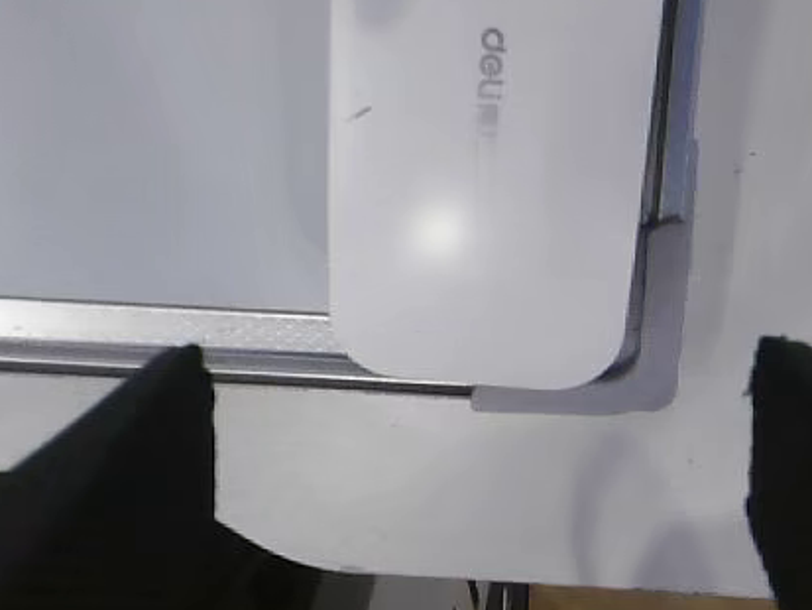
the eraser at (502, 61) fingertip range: 7.9 centimetres
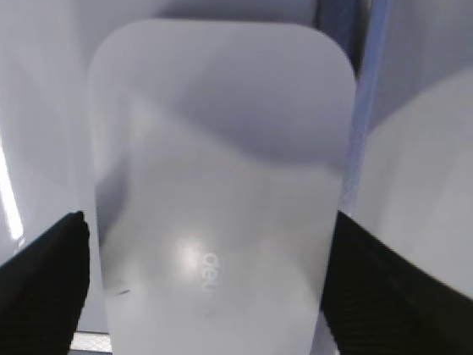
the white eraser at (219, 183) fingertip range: 2.6 centimetres
